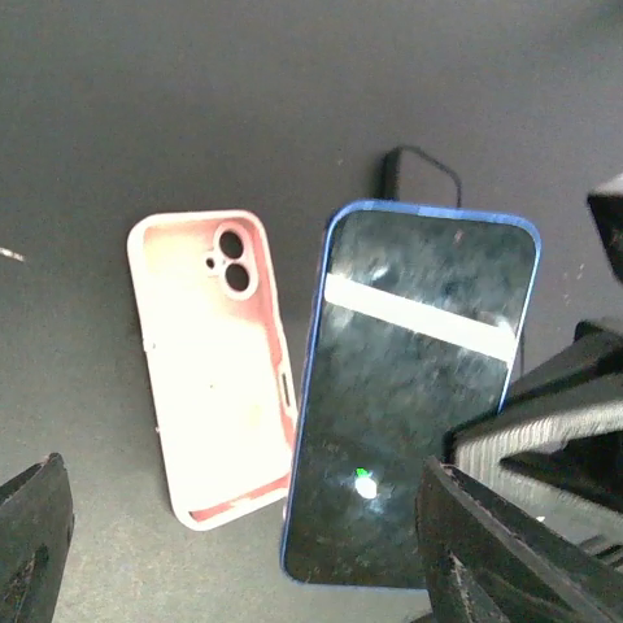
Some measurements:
the phone at pixel (425, 288) - width - 6.9 centimetres.
viewer distance to the phone at pixel (425, 288) - 16.6 centimetres.
